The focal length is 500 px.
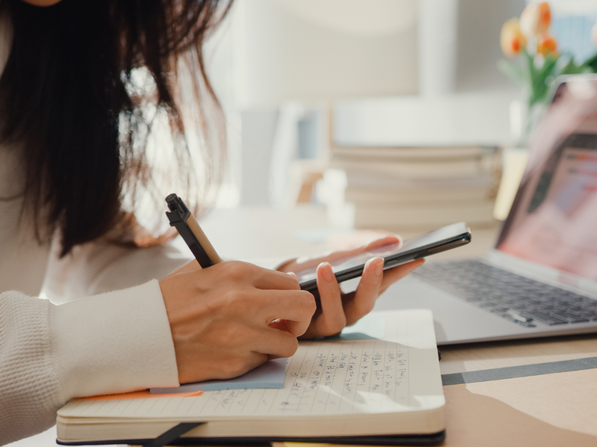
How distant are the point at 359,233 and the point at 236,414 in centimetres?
75

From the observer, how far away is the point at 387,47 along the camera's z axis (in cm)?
121

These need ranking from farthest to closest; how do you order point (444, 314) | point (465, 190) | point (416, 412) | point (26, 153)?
point (465, 190), point (26, 153), point (444, 314), point (416, 412)

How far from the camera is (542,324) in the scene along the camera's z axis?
462 millimetres

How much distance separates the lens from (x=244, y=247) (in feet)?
3.05

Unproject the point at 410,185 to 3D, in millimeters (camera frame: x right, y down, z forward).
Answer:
(239, -81, 1080)

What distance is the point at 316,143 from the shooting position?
3165mm

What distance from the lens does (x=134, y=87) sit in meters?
0.77

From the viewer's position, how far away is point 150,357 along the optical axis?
340mm

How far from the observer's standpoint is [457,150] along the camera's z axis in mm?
1070

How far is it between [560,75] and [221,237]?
77cm

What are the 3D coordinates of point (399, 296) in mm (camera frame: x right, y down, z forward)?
(122, 88, 612)

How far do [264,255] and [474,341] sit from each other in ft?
1.55

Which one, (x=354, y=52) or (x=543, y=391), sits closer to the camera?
(x=543, y=391)

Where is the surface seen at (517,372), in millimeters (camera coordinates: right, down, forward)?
(164, 112, 382)

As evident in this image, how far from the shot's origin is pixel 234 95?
306 centimetres

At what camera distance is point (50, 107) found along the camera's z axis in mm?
688

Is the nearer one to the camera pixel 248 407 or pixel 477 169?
pixel 248 407

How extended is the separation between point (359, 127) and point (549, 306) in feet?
6.04

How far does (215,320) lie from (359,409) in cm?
12

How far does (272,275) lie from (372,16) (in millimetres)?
1002

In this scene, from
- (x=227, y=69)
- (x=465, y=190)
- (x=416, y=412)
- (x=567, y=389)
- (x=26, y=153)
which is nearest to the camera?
(x=416, y=412)

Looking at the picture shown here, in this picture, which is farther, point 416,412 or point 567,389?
point 567,389
